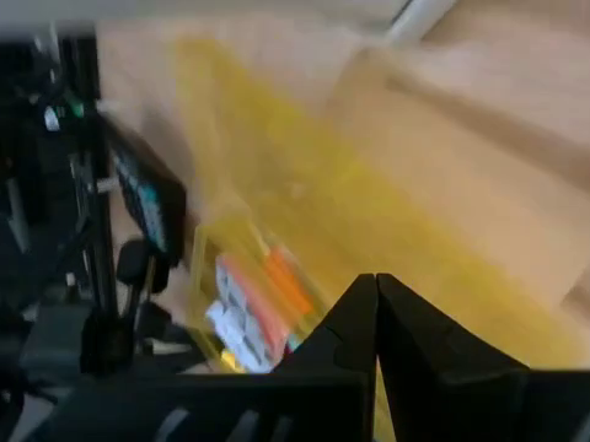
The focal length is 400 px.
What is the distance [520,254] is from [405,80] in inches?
3.55

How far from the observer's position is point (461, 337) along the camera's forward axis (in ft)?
0.21

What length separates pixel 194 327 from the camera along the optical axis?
0.32m

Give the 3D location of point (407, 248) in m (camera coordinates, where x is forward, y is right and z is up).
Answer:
(0.194, 0.057, -0.014)

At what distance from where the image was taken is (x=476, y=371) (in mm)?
54

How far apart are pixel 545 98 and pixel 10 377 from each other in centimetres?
36.5

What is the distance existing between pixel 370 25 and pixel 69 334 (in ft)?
0.92

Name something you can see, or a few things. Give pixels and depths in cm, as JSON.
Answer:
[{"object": "yellow box", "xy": [307, 233], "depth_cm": 25.4}]

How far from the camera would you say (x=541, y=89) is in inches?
5.15

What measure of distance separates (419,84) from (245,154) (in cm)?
14.9

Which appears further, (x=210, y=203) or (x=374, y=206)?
(x=210, y=203)

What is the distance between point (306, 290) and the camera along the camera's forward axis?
269 millimetres

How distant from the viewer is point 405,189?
0.614 feet

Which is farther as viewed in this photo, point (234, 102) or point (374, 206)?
point (234, 102)

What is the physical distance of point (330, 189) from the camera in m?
0.23

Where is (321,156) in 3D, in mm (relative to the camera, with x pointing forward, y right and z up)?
(227, 16, 37)

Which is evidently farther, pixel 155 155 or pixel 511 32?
pixel 155 155

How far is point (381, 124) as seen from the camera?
0.19 metres
